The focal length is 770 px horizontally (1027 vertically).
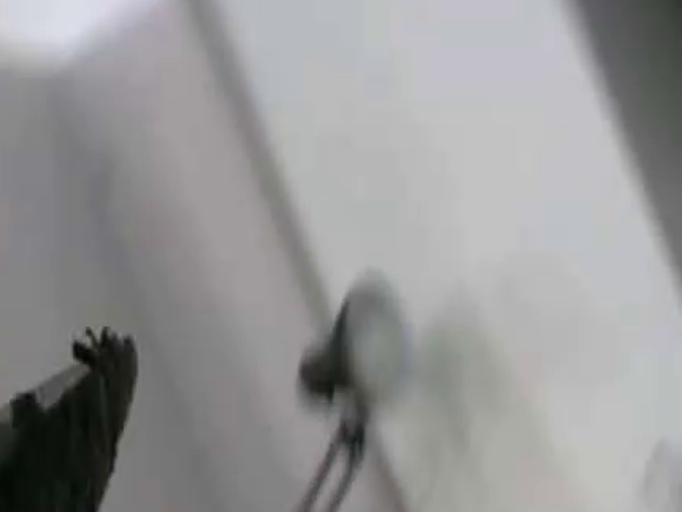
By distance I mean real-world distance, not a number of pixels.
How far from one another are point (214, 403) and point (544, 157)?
30.96 inches

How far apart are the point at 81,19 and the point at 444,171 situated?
84.2 centimetres

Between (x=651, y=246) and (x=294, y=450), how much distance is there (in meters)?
0.719

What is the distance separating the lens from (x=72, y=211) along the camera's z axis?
1384 mm

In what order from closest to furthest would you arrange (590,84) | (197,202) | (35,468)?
(35,468) < (590,84) < (197,202)

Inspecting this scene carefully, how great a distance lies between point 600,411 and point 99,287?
870 millimetres

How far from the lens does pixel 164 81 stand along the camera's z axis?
1389mm

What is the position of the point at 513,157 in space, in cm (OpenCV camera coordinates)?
(20.8, -8.8, 94.4)

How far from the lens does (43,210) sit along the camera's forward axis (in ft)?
4.368

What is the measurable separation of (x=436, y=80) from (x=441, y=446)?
0.402 metres

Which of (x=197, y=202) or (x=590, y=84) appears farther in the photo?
(x=197, y=202)

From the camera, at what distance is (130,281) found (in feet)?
4.781

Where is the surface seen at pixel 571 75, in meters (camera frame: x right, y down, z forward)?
(0.256, -0.149, 0.866)

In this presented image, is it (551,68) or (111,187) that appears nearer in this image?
(551,68)

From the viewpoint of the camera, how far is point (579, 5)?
842 mm

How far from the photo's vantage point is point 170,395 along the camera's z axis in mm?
1425

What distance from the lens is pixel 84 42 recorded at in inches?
60.64

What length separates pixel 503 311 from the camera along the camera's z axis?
1.002 meters

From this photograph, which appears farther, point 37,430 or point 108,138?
point 108,138

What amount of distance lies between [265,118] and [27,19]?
0.712 meters

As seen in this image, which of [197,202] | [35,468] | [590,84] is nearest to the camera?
[35,468]

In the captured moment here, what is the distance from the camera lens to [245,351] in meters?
1.394

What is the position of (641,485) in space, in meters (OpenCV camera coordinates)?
(0.358, 0.205, 0.891)
